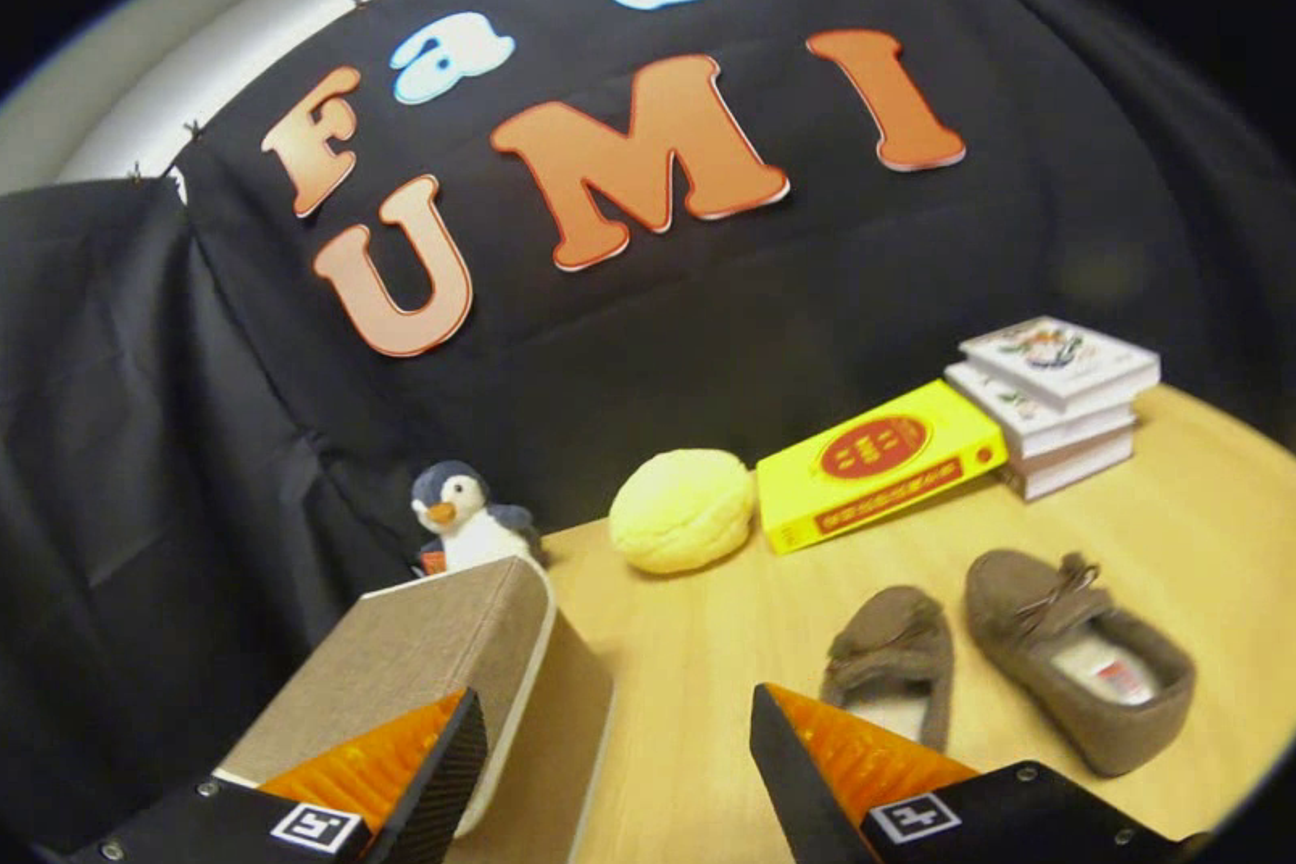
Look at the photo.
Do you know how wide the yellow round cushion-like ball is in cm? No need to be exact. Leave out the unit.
15
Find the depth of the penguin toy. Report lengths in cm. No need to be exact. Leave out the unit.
66
